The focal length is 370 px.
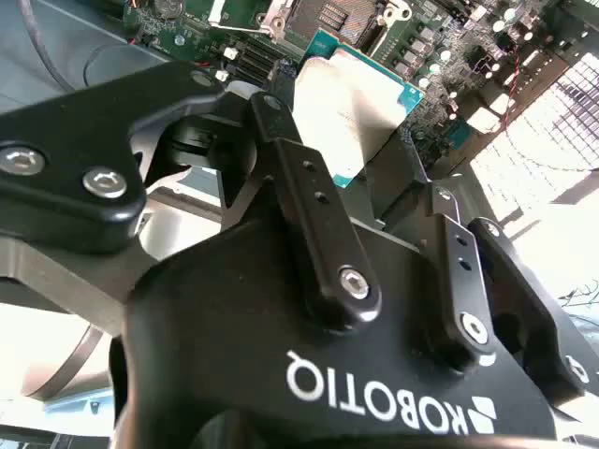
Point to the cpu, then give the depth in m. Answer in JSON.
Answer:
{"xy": [351, 104], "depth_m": 0.136}

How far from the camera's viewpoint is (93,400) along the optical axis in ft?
0.967

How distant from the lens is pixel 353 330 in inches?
2.41

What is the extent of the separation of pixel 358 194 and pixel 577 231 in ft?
0.528

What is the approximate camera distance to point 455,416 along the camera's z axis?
60mm

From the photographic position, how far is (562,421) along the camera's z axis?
3.10 inches

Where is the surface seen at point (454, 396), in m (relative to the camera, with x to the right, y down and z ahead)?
(0.027, 0.030, 0.063)

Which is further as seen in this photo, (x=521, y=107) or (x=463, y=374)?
(x=521, y=107)

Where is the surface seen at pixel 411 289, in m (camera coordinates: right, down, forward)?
(0.024, 0.014, 0.078)

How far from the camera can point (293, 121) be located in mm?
100

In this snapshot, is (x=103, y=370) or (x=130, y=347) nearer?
(x=130, y=347)

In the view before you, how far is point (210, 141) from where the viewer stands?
0.101m

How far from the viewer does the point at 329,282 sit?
0.061 meters

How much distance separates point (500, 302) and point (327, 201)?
0.059 meters

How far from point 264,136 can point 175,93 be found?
2.3 centimetres

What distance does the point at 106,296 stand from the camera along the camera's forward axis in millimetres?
61

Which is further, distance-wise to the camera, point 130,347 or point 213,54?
point 213,54

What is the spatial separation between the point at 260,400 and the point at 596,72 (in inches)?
15.45
